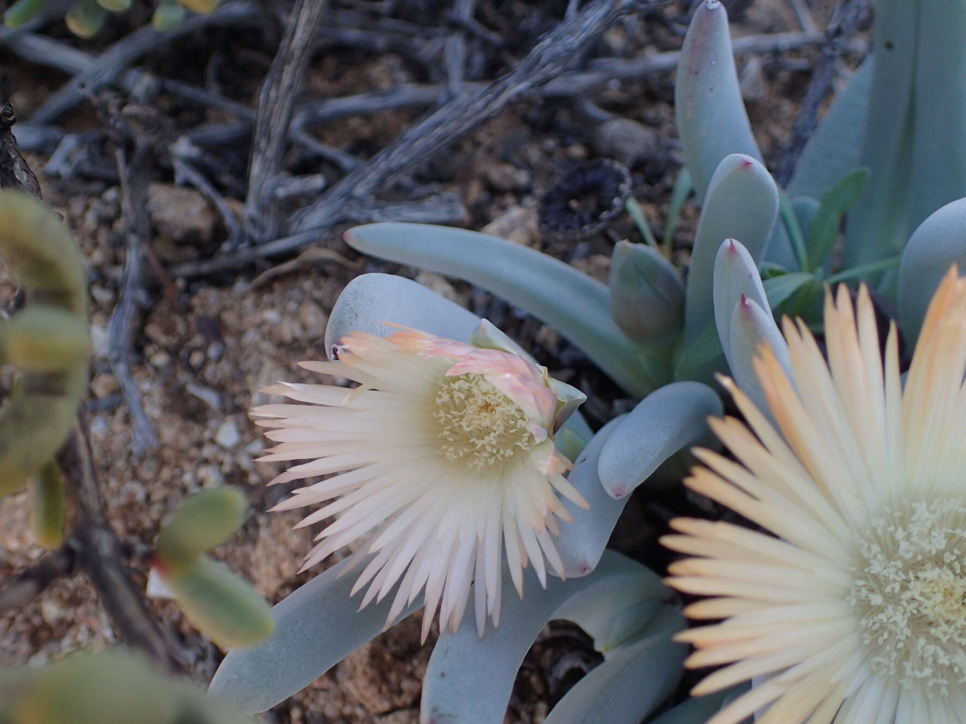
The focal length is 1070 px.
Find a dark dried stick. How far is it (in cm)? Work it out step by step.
Pixel: (132, 289)
Endpoints: (134, 447), (136, 140)
Size in the image = sqrt((136 - 134)^2 + (447 - 140)^2) = 307 px
Real size: about 6.6 cm
Distance from the camera = focal length * real size / size in the image = 1070 * 6.6 / 307 = 23.0 cm
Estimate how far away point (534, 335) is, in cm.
23.4
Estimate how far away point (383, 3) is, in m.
0.270
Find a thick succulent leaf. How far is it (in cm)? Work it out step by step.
Pixel: (515, 286)
Endpoints: (353, 227), (658, 381)
Size in the image = sqrt((658 - 353)^2 + (381 - 227)^2) = 342 px
Real size: about 6.2 cm
Distance from the camera = focal length * real size / size in the image = 1070 * 6.2 / 342 = 19.4 cm
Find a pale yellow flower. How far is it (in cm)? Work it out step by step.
Pixel: (427, 470)
Endpoints: (300, 364), (561, 574)
Size in the image = sqrt((561 - 300)^2 + (574 - 364)^2) = 335 px
Real size: about 4.9 cm
Distance from the camera = focal length * real size / size in the image = 1070 * 4.9 / 335 = 15.7 cm
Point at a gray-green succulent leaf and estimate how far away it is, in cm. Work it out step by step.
Pixel: (655, 434)
Endpoints: (600, 483), (710, 387)
Size in the image = sqrt((710 - 600)^2 + (483 - 387)^2) = 146 px
Real size: about 2.1 cm
Distance from the camera = focal length * real size / size in the image = 1070 * 2.1 / 146 = 15.4 cm
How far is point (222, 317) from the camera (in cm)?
23.9
